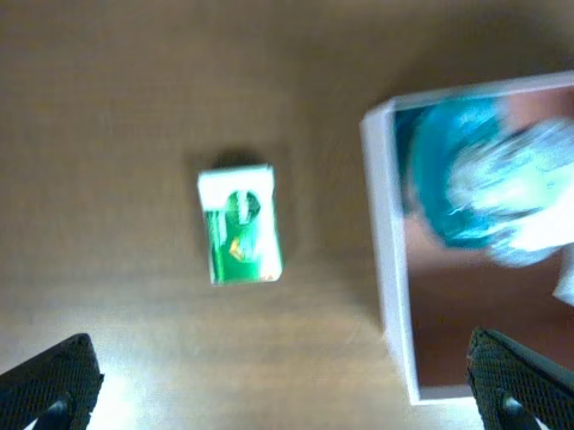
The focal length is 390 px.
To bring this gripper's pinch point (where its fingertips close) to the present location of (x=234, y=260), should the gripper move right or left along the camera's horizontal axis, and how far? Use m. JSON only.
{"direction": "left", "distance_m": 0.040}

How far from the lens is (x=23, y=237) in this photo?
0.347m

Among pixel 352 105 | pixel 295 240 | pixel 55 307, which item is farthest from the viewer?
pixel 55 307

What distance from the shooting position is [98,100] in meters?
0.322

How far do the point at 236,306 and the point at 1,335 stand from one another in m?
0.229

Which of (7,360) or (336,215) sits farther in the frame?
(7,360)

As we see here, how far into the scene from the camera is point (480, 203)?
191 mm

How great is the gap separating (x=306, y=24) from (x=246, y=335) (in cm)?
26.6

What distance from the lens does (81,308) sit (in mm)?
355

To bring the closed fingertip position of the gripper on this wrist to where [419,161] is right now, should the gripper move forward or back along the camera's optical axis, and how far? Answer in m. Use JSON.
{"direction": "forward", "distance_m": 0.113}

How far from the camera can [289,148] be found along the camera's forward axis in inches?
12.54

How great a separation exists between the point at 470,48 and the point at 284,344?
28.9 centimetres

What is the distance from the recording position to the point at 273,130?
317 mm

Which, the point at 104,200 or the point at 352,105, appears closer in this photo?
the point at 352,105

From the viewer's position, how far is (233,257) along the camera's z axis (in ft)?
1.007

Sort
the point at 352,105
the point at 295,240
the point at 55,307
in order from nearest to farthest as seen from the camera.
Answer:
1. the point at 352,105
2. the point at 295,240
3. the point at 55,307

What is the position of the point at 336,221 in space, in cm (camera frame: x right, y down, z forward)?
(4.2, 0.6, 32.7)

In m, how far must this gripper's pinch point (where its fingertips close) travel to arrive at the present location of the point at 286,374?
0.282

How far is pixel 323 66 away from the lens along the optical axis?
0.306m

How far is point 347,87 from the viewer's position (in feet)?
1.010

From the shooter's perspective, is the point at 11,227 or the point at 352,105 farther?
the point at 11,227

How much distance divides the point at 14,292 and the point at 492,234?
1.297 feet

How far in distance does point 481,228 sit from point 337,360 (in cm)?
20.3

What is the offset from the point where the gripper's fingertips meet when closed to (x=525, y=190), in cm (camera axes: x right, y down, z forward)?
(11.9, -4.6, 9.6)

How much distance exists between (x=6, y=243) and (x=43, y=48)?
0.174 m

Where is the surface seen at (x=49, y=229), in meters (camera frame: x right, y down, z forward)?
(-0.211, 0.013, 0.344)

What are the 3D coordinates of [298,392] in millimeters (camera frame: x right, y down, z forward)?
(11, 163, 356)
